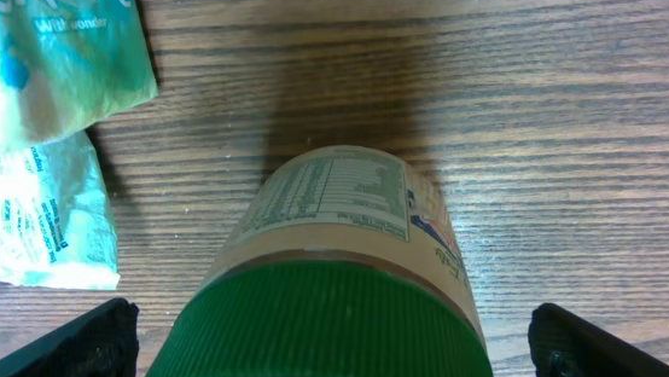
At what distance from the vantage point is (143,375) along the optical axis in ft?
0.61

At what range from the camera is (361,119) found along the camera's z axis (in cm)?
12.1

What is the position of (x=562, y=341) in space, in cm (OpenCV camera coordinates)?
(4.8, 3.2, 8.1)

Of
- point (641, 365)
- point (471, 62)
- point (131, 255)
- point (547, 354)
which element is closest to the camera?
point (641, 365)

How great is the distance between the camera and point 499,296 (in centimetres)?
14.5

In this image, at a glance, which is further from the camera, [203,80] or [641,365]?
[203,80]

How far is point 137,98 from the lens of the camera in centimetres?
11.2

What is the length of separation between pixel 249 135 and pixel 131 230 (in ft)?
0.21

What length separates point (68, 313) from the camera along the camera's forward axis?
6.90 inches

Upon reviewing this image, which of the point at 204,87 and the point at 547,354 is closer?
the point at 547,354

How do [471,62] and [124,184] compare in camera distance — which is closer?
[471,62]

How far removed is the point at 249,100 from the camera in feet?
0.40

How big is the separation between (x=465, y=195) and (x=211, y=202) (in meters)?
0.09

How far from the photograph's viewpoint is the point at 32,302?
17.4 centimetres

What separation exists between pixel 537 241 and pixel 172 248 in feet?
0.44

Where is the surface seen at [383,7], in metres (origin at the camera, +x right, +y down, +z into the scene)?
(0.014, -0.050, 0.106)

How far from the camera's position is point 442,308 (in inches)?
2.81

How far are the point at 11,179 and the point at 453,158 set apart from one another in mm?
131

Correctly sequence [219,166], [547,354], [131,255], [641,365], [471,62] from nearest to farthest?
[641,365], [547,354], [471,62], [219,166], [131,255]

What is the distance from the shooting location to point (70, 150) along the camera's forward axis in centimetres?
12.1

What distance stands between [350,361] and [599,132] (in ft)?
0.35

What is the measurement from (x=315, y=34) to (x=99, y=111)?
0.200 ft

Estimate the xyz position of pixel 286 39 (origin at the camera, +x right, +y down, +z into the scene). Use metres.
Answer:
(-0.014, -0.043, 0.113)
